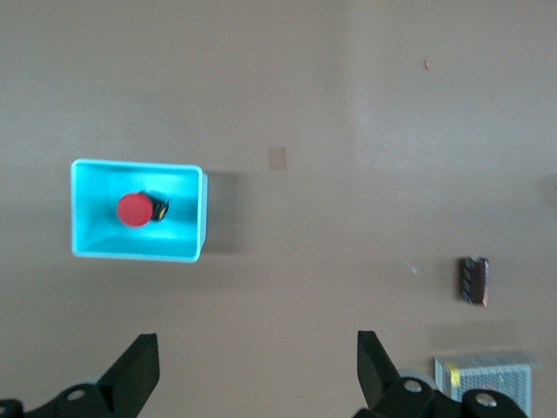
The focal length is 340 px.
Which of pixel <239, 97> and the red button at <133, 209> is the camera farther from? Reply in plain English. I'd go with pixel <239, 97>.
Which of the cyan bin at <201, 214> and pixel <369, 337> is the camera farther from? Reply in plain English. I'd go with the cyan bin at <201, 214>.
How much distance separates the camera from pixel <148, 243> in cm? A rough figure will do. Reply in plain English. 43 cm, roughly.
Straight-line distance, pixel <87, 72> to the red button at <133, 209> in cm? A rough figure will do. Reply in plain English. The distance is about 20 cm.
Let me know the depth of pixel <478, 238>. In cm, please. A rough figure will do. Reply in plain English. Approximately 47 cm.
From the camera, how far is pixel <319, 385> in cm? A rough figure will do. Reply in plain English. The camera is 48 cm from pixel <319, 385>.
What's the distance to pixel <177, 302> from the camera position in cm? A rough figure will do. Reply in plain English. Its depth is about 46 cm.
